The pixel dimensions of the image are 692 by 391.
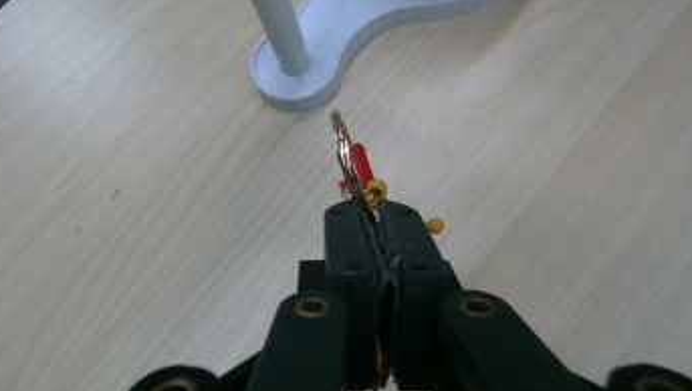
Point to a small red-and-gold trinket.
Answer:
(356,170)

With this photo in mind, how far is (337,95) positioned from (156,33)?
150mm

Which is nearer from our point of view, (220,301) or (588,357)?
(588,357)

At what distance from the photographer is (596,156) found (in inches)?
9.98

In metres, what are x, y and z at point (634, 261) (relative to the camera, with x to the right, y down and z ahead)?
(0.152, 0.035, 0.234)

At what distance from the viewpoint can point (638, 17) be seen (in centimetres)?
27.7

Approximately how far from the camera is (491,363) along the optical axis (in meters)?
0.059

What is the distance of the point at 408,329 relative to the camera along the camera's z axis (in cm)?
8.0

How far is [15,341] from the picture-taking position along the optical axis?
25.9 centimetres

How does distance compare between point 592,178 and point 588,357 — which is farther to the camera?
point 592,178

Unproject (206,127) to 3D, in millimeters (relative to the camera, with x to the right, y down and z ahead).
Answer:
(-93, -45, 290)

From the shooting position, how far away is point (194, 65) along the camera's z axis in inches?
12.06

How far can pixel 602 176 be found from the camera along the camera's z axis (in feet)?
0.819

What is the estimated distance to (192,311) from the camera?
0.253 m

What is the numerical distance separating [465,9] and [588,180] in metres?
0.133

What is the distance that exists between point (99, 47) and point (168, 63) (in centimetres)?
6.1

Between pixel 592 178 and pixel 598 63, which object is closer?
pixel 592 178

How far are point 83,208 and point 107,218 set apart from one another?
0.80 inches
